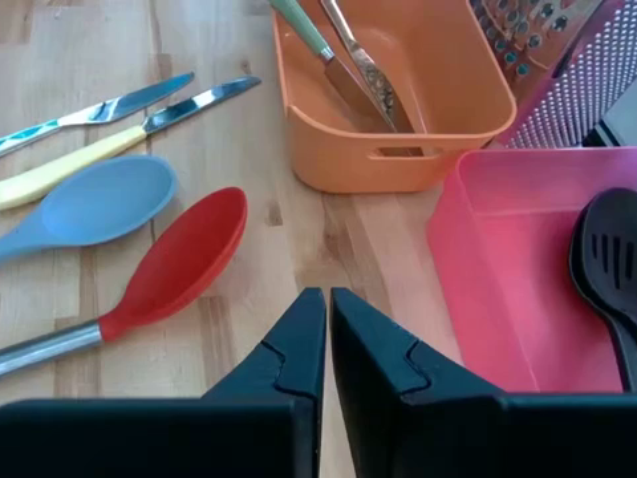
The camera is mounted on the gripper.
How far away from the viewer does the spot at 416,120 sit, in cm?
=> The spot at 416,120 sits 35.9 cm from the camera.
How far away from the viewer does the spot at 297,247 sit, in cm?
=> The spot at 297,247 sits 29.3 cm from the camera.
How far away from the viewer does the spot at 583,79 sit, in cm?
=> The spot at 583,79 sits 28.6 cm from the camera.
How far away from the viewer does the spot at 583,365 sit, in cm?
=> The spot at 583,365 sits 28.6 cm from the camera.
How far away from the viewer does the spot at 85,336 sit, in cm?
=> The spot at 85,336 sits 23.0 cm from the camera.
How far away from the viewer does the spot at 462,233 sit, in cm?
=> The spot at 462,233 sits 26.2 cm from the camera.
